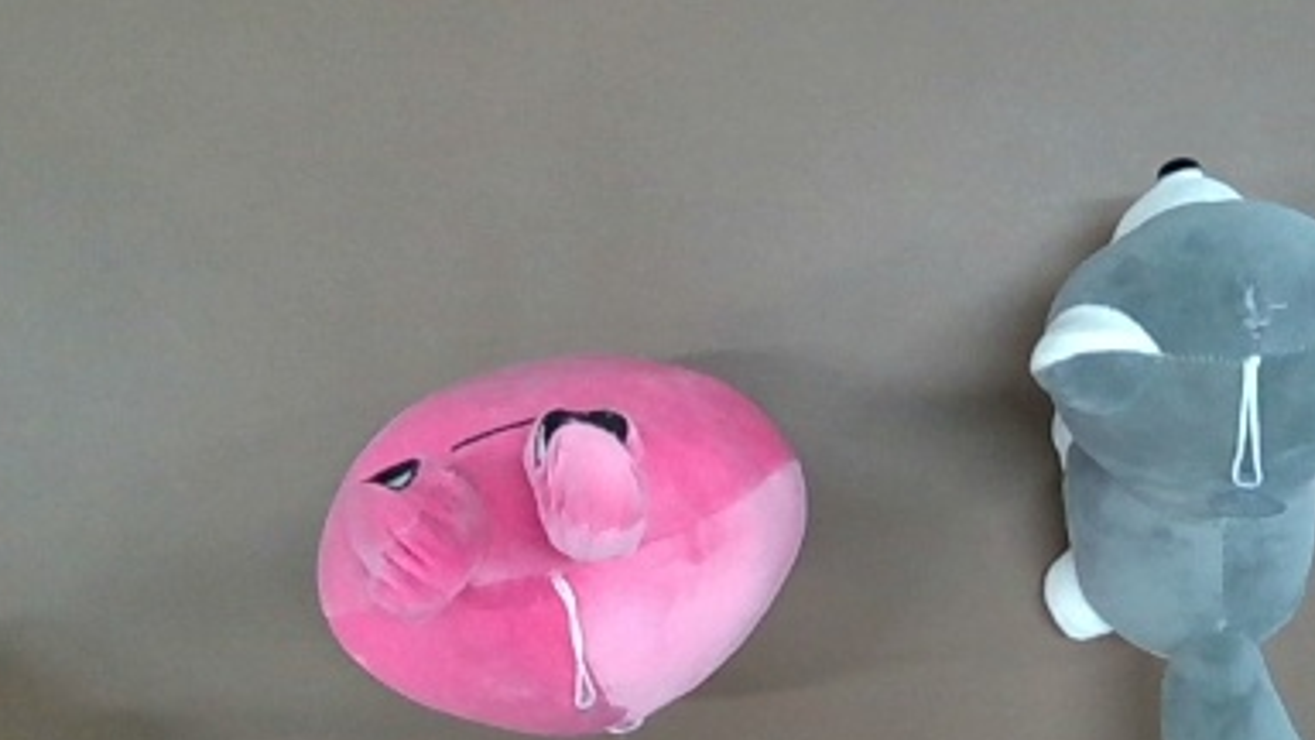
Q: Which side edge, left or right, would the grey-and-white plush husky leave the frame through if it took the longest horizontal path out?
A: Left.
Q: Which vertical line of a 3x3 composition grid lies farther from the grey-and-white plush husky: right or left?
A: Left.
